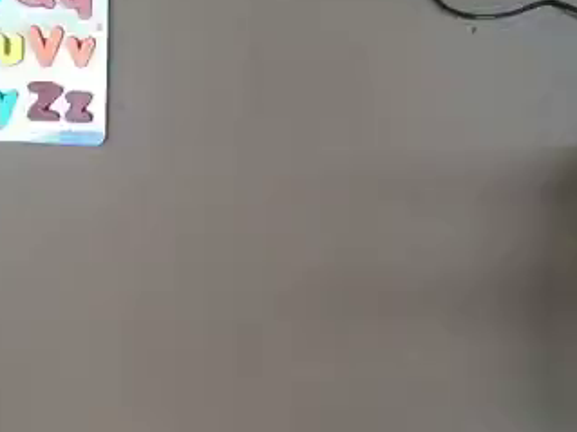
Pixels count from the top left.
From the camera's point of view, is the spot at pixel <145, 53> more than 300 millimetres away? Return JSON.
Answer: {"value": true}
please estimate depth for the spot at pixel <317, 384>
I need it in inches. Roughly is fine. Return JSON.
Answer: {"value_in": 25}
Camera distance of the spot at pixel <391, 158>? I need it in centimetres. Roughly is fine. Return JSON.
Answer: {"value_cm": 62}
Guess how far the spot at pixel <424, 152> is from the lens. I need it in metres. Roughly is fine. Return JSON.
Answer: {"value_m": 0.62}
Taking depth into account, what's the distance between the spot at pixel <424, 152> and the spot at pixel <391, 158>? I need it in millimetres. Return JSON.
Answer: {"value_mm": 28}
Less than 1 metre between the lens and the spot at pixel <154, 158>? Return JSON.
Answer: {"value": true}
